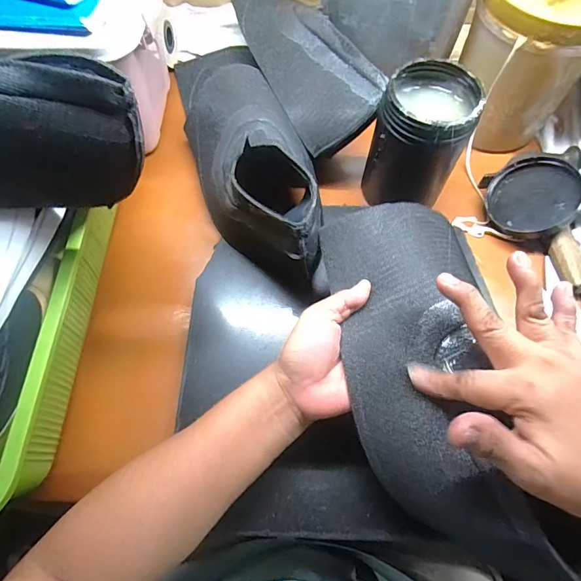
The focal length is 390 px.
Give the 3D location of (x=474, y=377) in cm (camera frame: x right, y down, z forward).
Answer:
(12.2, 5.8, 25.9)

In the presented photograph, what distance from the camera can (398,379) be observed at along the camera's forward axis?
11.67 inches

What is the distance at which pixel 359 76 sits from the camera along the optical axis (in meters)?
0.419

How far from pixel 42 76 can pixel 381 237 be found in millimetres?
260

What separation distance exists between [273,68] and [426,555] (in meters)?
0.564

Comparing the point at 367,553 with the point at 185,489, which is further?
the point at 367,553

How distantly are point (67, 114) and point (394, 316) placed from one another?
0.860 ft

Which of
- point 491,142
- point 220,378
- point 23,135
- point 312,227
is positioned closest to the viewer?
point 23,135

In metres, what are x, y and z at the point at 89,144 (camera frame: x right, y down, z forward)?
(-0.127, -0.092, 0.245)

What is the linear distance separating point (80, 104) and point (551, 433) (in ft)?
1.085

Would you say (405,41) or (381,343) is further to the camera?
(405,41)

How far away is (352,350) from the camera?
0.308 meters

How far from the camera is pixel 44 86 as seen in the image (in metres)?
0.219

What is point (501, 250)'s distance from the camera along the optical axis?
45.2 centimetres

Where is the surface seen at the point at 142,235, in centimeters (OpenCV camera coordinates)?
(-17.6, -6.6, 46.3)

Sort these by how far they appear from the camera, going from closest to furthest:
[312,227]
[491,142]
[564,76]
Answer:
1. [312,227]
2. [564,76]
3. [491,142]

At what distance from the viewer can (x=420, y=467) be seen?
276 mm

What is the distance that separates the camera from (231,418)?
0.972ft

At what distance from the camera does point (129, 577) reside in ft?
0.888

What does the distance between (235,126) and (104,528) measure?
36.7cm

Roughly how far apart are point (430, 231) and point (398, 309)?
0.083 metres

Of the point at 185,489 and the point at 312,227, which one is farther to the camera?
the point at 312,227

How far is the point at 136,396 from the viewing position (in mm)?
482
